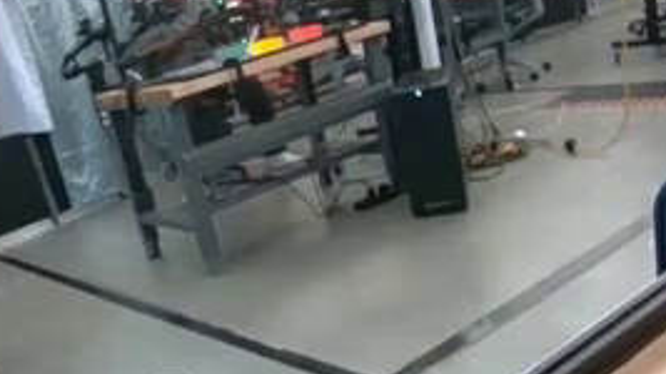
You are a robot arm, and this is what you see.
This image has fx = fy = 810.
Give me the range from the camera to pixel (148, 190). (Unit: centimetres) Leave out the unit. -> 412.8
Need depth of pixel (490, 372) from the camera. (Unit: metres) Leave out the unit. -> 2.347
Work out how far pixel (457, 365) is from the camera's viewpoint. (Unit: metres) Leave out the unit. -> 2.432
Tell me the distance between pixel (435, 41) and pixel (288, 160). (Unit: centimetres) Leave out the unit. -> 121.2
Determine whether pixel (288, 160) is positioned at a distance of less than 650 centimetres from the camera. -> Yes
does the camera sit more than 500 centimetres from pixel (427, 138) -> No
